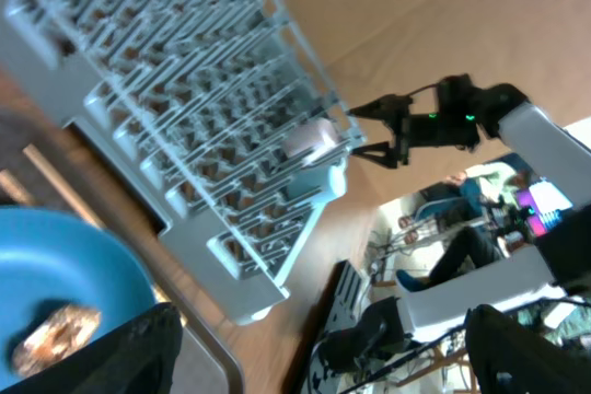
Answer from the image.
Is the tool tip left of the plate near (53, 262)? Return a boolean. False
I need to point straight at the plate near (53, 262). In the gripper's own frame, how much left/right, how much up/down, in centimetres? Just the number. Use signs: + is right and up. (-24.6, -11.9)
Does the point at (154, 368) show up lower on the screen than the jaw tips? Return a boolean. True
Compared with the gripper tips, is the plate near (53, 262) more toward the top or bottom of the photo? Top
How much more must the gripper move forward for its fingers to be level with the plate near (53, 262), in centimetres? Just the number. 18.7
